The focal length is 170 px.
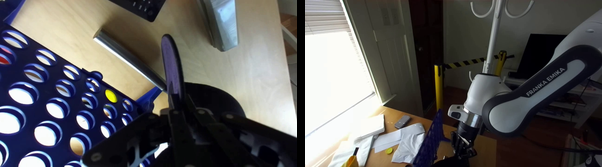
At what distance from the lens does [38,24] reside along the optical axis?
24.6 centimetres

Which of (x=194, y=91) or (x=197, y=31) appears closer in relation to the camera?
(x=194, y=91)

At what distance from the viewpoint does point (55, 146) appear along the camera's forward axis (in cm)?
16.3

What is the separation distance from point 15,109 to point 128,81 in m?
0.197

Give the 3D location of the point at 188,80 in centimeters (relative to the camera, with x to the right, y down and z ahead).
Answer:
(8.0, -0.8, 34.7)

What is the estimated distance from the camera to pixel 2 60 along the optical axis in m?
0.172

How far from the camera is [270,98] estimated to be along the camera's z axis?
412mm

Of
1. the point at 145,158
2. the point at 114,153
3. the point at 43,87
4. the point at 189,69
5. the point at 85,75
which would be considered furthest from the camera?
the point at 189,69

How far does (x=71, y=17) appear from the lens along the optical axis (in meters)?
0.244

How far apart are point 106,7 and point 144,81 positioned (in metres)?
0.151

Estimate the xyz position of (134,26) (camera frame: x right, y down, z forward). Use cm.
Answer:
(-2.3, -8.9, 26.1)

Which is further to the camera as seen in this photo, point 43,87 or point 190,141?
point 43,87

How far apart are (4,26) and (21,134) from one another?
0.127 m

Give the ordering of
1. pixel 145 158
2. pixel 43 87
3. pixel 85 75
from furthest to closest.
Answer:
pixel 85 75
pixel 43 87
pixel 145 158

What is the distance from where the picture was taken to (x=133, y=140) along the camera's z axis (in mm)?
98

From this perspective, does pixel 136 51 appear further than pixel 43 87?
Yes

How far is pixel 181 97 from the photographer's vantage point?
6.09 inches

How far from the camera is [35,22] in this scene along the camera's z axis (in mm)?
243

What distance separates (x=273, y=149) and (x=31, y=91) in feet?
0.692

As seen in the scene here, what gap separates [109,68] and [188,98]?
0.192 meters

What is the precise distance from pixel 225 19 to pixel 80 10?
0.642 ft

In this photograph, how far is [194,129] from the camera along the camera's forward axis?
0.126 m

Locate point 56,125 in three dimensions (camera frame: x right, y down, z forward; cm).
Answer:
(-9.6, 4.2, 17.7)
